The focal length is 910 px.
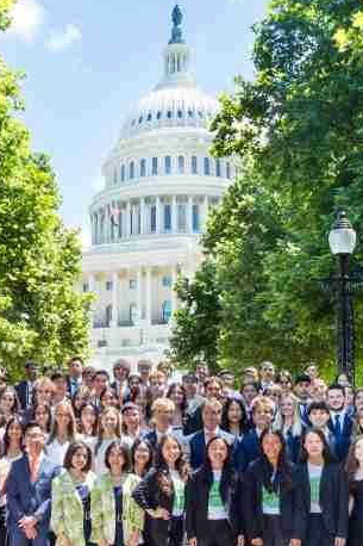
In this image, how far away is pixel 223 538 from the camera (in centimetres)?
917

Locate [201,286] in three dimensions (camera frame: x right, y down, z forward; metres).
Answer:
(0.98, 0.67, 43.97)

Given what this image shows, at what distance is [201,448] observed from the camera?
10.3m

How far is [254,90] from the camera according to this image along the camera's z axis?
25.6m

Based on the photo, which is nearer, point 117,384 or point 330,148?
point 117,384

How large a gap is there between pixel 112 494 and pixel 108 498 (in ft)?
0.20

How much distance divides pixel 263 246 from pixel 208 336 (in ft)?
26.9

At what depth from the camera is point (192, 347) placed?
42962mm

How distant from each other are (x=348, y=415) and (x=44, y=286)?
2274cm

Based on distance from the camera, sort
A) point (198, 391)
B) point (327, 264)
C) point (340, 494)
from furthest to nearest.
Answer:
point (327, 264)
point (198, 391)
point (340, 494)

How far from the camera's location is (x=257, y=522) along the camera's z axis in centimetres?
915

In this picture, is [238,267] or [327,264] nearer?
[327,264]

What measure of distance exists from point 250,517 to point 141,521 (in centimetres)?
112

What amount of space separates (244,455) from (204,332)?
32.5 m

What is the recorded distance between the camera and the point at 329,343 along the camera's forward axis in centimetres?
3047

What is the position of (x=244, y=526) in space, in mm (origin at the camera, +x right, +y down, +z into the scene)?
(648, 2599, 9230)

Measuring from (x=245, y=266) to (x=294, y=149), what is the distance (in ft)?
42.4

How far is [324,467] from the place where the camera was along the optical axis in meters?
9.27

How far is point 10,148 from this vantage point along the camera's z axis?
2362cm

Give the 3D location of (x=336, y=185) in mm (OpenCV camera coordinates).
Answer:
(3730, -2107, 21926)

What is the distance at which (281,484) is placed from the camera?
9.21 meters

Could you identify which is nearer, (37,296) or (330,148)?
(330,148)

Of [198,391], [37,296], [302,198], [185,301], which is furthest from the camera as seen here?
[185,301]
